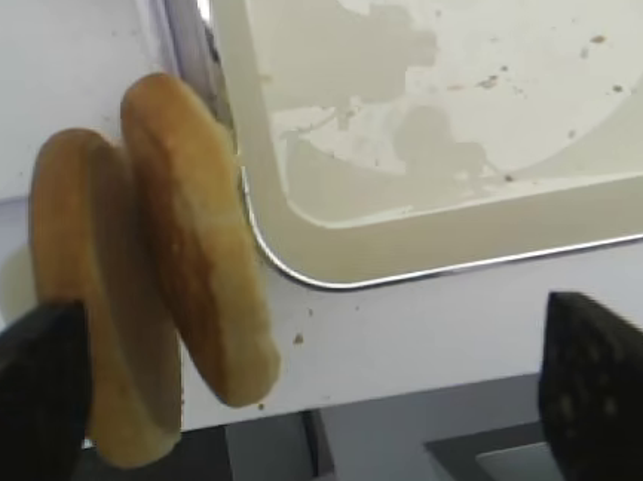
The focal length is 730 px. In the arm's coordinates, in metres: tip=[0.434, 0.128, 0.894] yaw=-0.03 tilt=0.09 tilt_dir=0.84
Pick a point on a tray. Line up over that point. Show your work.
Tray: at (461, 251)
Spot straight below the gripper: (289, 158)
Offset right in the picture ≈ 0.052 m
Offset up in the picture ≈ -0.025 m
Picture right, in the arm's axes = (cos(yaw), sin(yaw)) = (cos(-0.03), sin(-0.03)) = (1.000, -0.030)
Picture up, in the arm's axes = (-sin(yaw), cos(yaw)) = (0.030, 1.000)
Move = offset right * picture right + offset up * picture up = 0.052 * (1.000, -0.030) + (-0.025) * (0.030, 1.000) = (0.051, -0.027) m
Target = tip + move = (0.434, 0.128) + (0.051, -0.027) = (0.485, 0.101) m
Length of the move = sqrt(0.051^2 + (-0.027)^2) = 0.058 m
Lined up already (within 0.02 m)? 0.058 >= 0.02, so no
